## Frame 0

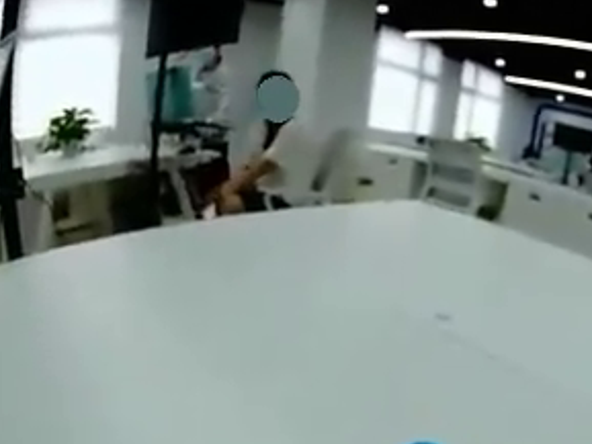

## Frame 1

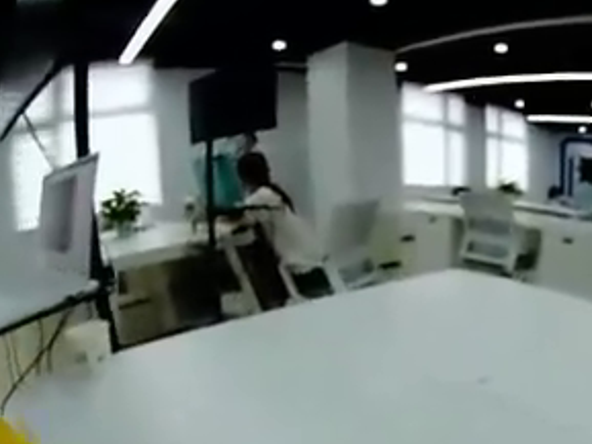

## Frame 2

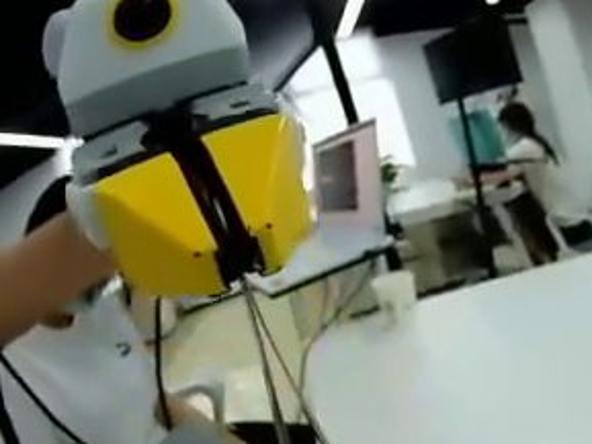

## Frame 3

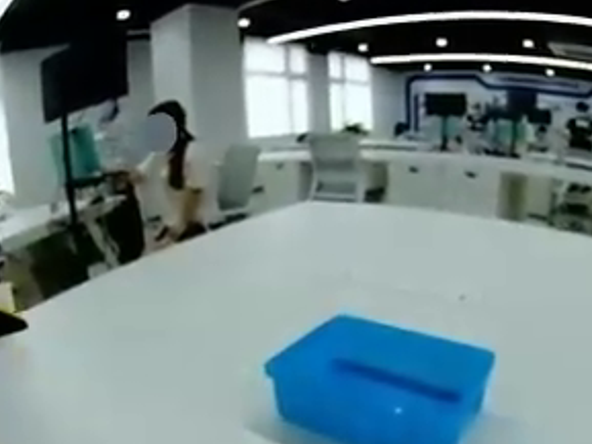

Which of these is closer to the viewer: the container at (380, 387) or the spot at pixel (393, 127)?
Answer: The container at (380, 387).
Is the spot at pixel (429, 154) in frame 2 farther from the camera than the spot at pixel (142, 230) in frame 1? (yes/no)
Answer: Yes.
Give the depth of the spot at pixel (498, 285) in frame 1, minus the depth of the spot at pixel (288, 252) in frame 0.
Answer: 41 cm.
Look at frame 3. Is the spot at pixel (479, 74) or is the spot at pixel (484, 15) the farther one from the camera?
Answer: The spot at pixel (479, 74).
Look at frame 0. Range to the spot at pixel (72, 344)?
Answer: 34 cm.
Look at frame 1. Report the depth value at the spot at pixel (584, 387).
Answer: 46 cm.
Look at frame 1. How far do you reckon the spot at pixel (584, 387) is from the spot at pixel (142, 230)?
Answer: 309 cm.
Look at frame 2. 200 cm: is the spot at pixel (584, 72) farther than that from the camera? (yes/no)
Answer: Yes.
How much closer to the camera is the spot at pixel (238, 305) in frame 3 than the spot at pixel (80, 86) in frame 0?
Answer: 329 cm.
